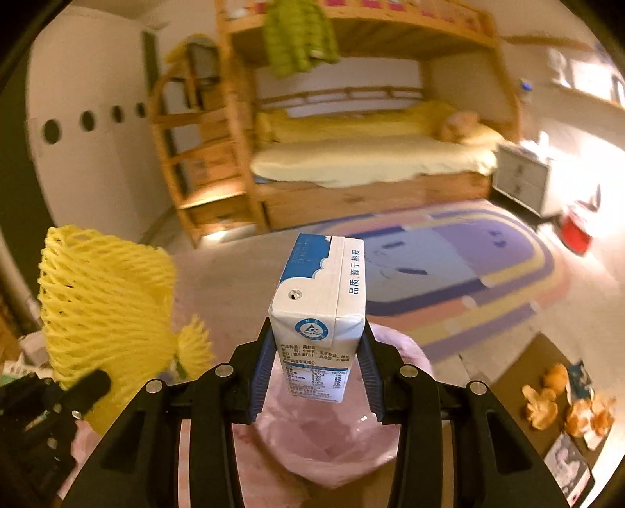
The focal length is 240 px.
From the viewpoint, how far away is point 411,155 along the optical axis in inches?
46.28

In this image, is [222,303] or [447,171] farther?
[447,171]

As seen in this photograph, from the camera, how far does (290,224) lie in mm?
1328

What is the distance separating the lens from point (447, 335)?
653mm

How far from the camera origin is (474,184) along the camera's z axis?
126.6 centimetres

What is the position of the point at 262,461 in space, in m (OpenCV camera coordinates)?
(-0.071, 0.261, 0.238)

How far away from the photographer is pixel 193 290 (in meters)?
1.022

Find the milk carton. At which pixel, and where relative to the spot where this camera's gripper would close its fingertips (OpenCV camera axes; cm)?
(320, 313), offset (0.1, -1.7, -3.3)

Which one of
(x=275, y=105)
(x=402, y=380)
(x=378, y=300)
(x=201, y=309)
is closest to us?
(x=402, y=380)

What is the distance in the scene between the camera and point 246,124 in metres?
1.595

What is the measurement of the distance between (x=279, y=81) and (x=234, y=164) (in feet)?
4.469

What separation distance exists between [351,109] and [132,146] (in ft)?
7.143

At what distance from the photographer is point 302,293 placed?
0.344 feet

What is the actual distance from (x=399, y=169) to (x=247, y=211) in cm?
91.7

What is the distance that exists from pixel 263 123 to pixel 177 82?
1164 mm

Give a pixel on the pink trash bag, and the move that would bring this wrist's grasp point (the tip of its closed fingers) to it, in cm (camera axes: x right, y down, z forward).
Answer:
(332, 442), offset (2.5, 23.9, 17.5)

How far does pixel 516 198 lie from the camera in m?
1.059

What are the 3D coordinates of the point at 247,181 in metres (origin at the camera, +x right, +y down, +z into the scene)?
(-0.359, -0.440, 1.170)

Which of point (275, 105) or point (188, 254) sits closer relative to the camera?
point (188, 254)
